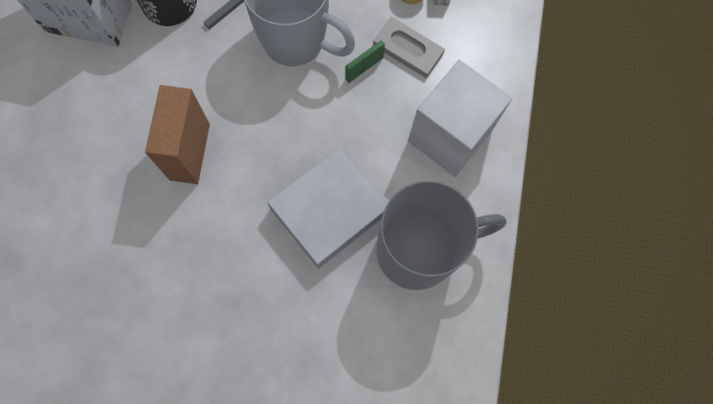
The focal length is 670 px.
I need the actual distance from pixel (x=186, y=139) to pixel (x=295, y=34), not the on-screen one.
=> 16 centimetres
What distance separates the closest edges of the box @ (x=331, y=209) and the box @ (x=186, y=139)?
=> 9 centimetres
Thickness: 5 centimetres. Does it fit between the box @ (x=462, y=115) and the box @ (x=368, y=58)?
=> yes
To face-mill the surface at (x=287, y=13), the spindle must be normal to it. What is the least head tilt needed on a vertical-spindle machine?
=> 1°
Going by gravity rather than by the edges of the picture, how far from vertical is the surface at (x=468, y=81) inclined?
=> 90°
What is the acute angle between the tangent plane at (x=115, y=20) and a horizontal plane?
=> 90°
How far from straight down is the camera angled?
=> 14°
